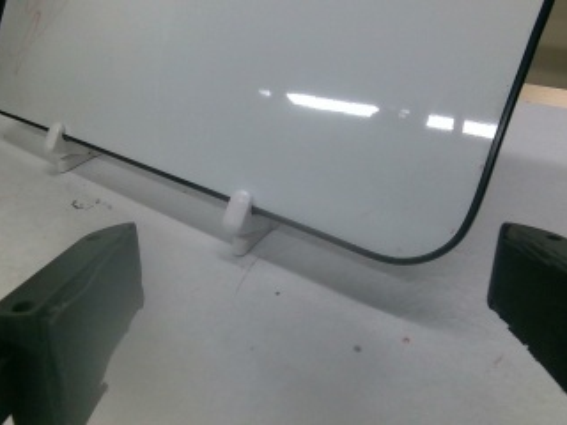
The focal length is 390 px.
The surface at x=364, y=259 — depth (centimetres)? ~20.5 centimetres
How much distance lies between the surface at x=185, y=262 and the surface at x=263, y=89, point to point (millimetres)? ~101 millimetres
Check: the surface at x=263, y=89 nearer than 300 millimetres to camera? Yes
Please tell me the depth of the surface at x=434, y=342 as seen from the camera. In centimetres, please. ~16.6 centimetres
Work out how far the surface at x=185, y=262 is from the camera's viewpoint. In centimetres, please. ~20.8 centimetres
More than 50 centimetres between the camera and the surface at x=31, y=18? No
